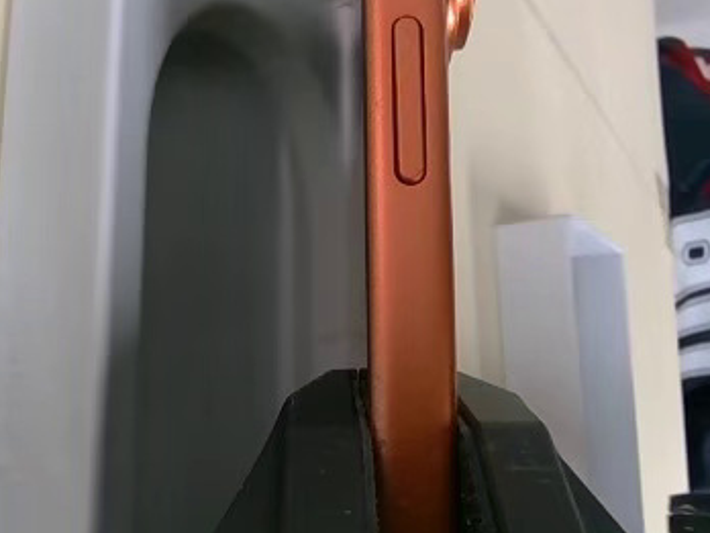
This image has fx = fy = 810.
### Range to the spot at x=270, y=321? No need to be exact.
0.15 m

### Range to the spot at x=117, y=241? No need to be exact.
0.09 m

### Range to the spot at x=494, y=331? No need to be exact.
0.30 m

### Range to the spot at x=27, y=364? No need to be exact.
0.09 m

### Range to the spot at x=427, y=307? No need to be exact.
0.08 m

